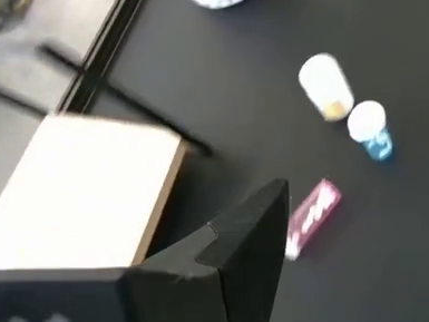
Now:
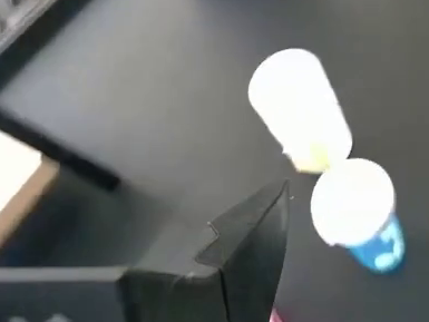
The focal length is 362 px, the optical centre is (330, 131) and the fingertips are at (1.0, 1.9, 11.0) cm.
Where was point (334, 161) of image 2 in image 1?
[347, 109]
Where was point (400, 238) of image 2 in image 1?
[390, 140]
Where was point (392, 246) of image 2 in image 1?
[388, 146]
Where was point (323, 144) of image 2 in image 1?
[338, 102]
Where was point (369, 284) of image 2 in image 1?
[377, 170]
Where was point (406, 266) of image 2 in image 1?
[396, 158]
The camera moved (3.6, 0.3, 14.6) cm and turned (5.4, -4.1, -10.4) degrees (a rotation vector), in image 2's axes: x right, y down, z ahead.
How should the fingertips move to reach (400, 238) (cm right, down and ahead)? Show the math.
In image 1: (390, 140)
Lens distortion: small
Without the rotation = (390, 140) rotated by (-5.4, 4.1, 10.4) degrees = (412, 188)
Shift in y = 188 - 238 = -50 px
Pixels from centre = 188 - 131 = 57 px
Depth = (focal length · move down - pixels from centre · move ahead) / shift = (362 · 0.3 - 57 · 14.6) / (-50) = (108.6 - 832.2) / (-50) = -723.6 / (-50) = 14.5 cm
Right of the camera = (x - centre x) · depth / focal length = (400 - 330) · 14.5 / 362 = 2.8 cm
Down from the camera = (y - centre y) · depth / focal length = (238 - 131) · 14.5 / 362 = 4.3 cm
Offset = (right, down, depth) - fingertips = (2.8, 4.3, 14.5) - (1.0, 1.9, 11.0) = (1.8, 2.4, 3.5) cm
Between the fingers? no
